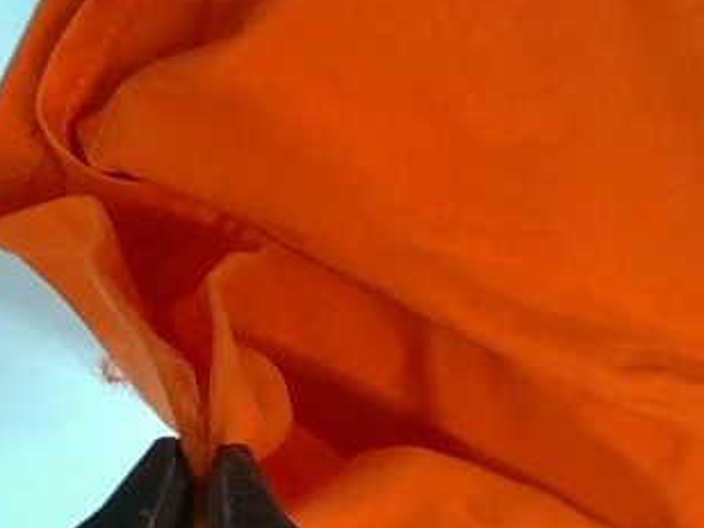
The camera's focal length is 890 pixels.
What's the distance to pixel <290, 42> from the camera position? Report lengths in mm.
about 218 millimetres
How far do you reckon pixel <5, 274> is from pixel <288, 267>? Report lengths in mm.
about 83 millimetres
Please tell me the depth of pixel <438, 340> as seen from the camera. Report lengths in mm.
about 284 millimetres
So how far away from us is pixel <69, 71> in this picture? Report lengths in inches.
about 8.9 inches
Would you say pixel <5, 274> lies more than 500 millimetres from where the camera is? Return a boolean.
false
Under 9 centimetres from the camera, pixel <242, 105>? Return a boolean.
false
